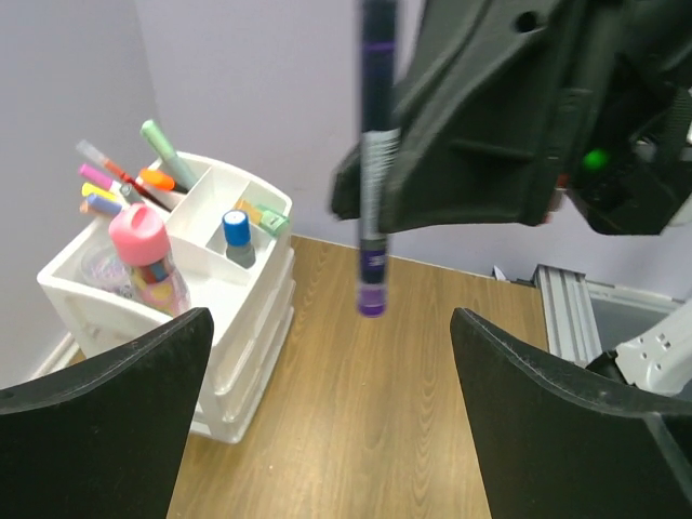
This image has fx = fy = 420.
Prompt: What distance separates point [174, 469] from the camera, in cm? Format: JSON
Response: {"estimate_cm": 11.9}

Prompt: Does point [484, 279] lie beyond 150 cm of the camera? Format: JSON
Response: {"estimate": false}

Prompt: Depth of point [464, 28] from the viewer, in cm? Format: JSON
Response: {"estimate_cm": 13.5}

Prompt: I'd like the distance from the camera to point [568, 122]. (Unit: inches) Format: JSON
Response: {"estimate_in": 5.9}

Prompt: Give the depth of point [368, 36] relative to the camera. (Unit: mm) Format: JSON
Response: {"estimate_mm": 89}

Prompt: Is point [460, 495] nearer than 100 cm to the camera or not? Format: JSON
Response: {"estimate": true}

